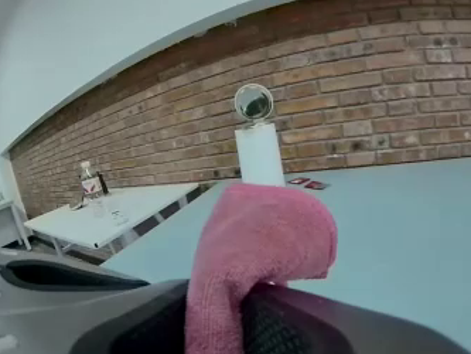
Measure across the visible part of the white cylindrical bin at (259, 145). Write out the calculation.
Real size: about 12.1 cm
Opposite edges: (240, 159), (279, 153)
Apparent size = sqrt((279 - 240)^2 + (159 - 153)^2) = 39 px
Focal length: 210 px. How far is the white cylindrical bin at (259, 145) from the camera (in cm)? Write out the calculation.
Distance from the camera = focal length * real size / apparent size = 210 * 12.1 / 39 = 65.2 cm
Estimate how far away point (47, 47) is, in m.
1.193
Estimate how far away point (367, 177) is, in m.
0.603
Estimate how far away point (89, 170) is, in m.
0.752
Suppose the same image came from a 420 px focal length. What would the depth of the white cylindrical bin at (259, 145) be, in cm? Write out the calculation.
Distance from the camera = focal length * real size / apparent size = 420 * 12.1 / 39 = 130.3 cm
